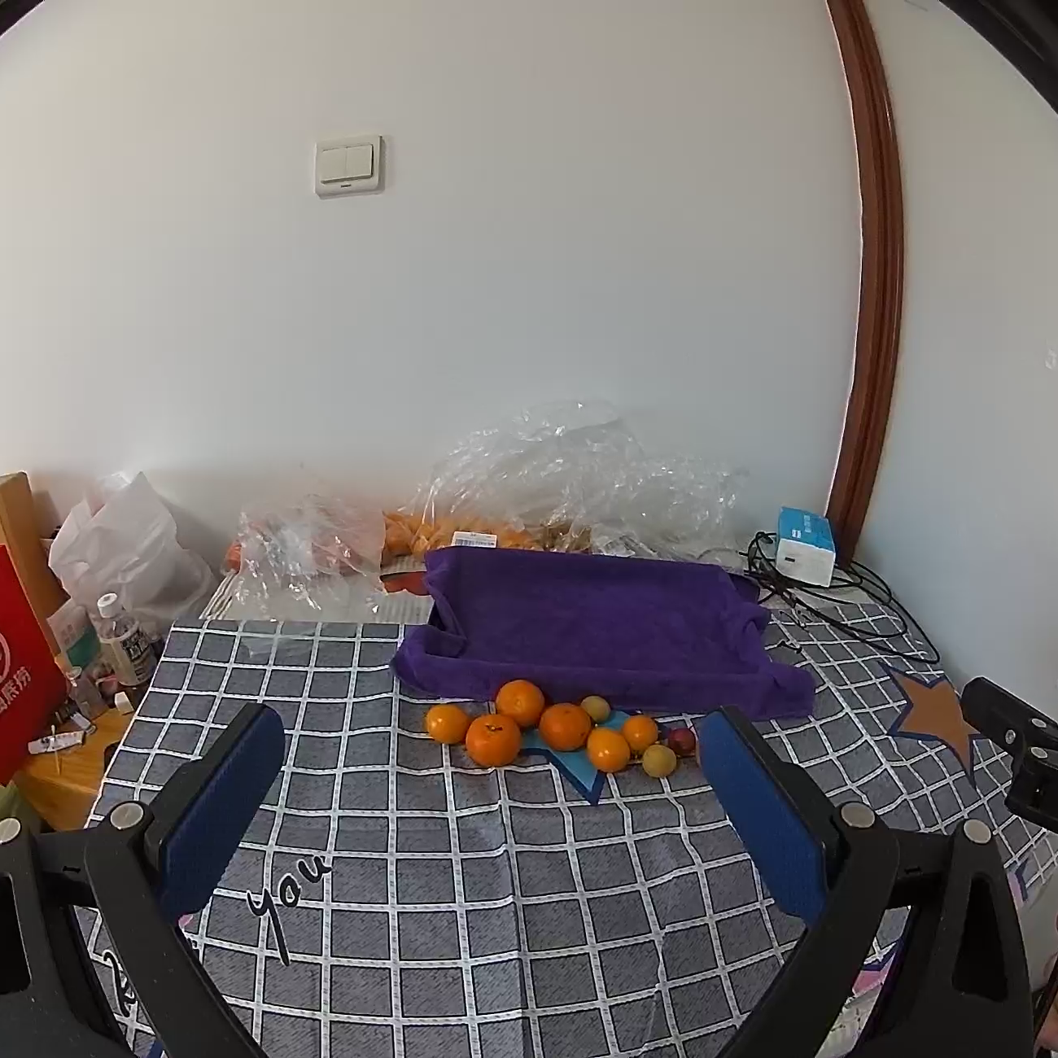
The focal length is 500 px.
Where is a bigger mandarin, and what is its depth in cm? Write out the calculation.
Position in the image: (493, 740)
Opposite edges: (465, 740), (521, 740)
Size in the image = 521 − 465 = 56 px
Physical size ≈ 4.1 cm
Distance from the camera = focal length × physical size / size in the image = 500 × 4.1 / 56 = 36.6 cm
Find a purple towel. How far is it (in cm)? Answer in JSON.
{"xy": [656, 637], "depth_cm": 49.5}
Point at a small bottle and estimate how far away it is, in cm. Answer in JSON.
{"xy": [127, 648], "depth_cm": 47.4}
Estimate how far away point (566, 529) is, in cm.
63.6
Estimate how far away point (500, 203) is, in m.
0.513
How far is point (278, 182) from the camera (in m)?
0.467
